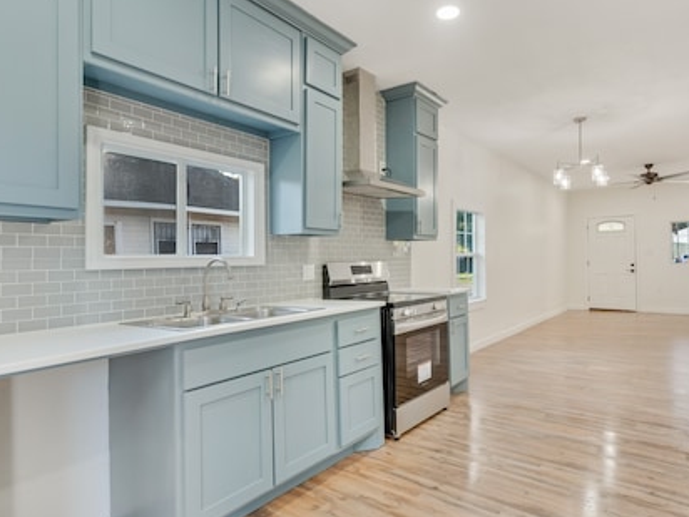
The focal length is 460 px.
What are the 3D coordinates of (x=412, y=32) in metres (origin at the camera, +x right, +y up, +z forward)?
(0.46, 1.50, 3.09)

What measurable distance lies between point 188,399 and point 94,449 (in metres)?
0.66

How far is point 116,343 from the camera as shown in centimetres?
168

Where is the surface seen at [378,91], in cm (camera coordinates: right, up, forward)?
(32, 147, 410)

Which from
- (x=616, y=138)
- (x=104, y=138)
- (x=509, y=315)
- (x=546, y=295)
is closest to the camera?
(x=104, y=138)

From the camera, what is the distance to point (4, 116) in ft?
5.55

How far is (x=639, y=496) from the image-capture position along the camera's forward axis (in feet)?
7.32

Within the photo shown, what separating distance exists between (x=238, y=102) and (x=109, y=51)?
2.14 ft

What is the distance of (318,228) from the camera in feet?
9.96

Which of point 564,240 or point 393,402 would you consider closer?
point 393,402

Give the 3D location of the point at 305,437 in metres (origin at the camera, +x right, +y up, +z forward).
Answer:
(-0.20, -0.93, 2.43)

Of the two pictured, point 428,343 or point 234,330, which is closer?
point 234,330

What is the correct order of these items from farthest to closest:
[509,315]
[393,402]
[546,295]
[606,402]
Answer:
[546,295] → [509,315] → [606,402] → [393,402]

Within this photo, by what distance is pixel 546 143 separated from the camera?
591 cm

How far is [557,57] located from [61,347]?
361cm

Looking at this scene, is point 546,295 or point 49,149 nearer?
point 49,149

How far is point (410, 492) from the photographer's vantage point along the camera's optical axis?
94.1 inches

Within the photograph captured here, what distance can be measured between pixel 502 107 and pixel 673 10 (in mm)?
1887

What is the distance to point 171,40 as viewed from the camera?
221 centimetres

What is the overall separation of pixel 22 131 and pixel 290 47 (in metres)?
1.56

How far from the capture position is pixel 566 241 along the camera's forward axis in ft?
33.0

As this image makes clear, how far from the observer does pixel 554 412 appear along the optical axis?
349cm

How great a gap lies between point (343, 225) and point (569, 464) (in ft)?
7.43
